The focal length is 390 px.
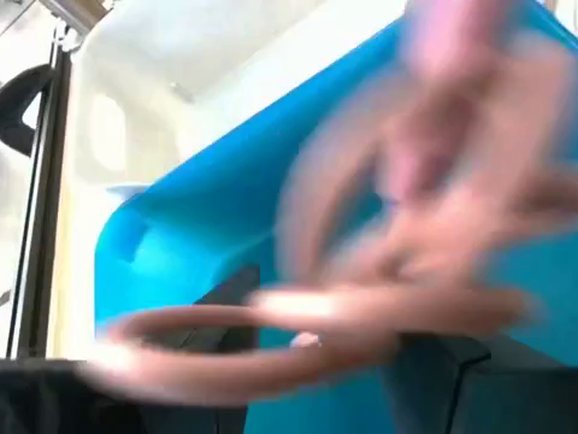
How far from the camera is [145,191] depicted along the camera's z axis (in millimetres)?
170

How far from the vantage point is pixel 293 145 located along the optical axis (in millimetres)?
166

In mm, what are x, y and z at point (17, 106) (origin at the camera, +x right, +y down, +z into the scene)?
(-301, -122, 424)

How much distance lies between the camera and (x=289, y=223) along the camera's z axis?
207 millimetres

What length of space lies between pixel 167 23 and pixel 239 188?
0.140m

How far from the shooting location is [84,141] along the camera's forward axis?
20.7cm

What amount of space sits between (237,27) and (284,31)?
3.3cm

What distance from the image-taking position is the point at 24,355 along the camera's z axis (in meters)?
0.269

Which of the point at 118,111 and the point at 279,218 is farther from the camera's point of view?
the point at 118,111

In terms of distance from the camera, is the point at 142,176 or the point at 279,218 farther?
the point at 142,176

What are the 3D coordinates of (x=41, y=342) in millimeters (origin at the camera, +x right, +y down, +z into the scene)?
(-180, 92, 277)

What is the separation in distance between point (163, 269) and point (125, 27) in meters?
0.158

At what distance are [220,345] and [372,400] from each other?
0.114 metres

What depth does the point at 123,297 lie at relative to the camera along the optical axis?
16.9 cm

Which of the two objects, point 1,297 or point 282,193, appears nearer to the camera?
point 282,193

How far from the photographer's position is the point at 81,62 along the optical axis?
235 mm

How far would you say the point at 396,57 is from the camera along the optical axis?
0.467 ft
